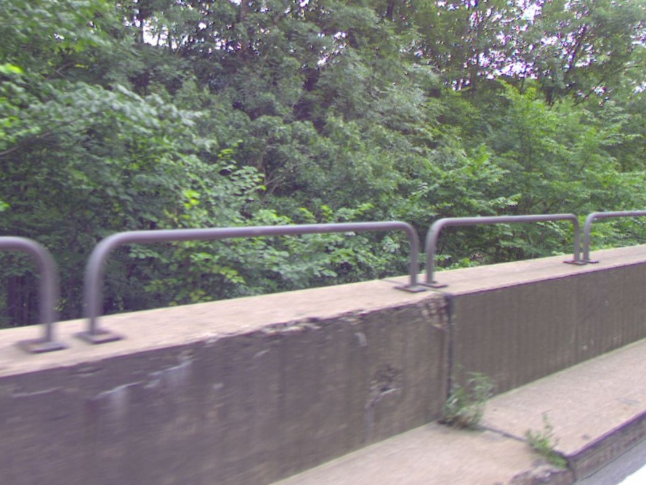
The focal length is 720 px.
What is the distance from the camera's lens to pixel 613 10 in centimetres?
2911

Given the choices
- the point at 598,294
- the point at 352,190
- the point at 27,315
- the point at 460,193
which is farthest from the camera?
the point at 27,315

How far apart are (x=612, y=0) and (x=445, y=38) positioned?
601 cm

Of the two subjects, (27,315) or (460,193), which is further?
(27,315)

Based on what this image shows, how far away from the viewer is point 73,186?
1068 cm

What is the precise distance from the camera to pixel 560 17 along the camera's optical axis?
30.9m

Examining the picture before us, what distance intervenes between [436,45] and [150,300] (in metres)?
19.7

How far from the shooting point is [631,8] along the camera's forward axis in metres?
29.8

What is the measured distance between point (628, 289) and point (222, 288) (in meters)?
6.91

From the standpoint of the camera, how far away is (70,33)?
11.1 meters

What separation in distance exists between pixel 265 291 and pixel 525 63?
25120mm

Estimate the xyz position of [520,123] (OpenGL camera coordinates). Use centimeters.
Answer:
(563, 342, -2270)

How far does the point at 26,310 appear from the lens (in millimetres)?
25094

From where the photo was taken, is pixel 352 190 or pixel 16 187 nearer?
pixel 16 187

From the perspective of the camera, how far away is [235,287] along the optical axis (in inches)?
394

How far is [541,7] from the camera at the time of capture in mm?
32518

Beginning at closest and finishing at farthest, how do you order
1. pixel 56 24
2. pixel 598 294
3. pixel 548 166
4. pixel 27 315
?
pixel 598 294 < pixel 56 24 < pixel 548 166 < pixel 27 315

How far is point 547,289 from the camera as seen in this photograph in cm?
549

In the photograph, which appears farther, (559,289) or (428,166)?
(428,166)

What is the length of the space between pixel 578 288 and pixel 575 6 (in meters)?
29.6

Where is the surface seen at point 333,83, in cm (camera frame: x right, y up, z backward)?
(24, 418, -1992)

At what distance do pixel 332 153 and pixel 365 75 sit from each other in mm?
6304

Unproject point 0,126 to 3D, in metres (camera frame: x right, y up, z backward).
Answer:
(-3.88, 1.33, -8.11)
